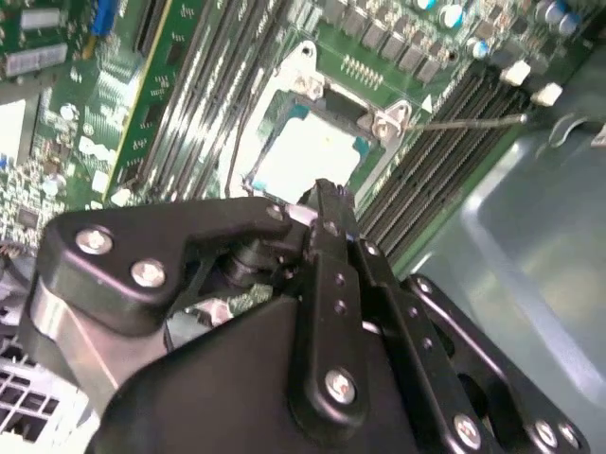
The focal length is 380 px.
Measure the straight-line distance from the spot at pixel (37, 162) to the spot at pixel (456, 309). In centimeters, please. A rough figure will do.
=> 22 centimeters
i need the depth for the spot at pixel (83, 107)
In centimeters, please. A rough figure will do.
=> 19 centimeters.
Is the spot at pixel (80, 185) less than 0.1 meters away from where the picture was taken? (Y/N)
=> N
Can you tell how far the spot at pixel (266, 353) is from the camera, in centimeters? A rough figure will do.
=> Depth: 7 centimeters.
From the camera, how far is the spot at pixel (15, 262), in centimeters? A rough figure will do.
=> About 25 centimeters.
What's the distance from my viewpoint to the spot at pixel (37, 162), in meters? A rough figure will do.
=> Roughly 0.20 meters from the viewpoint.
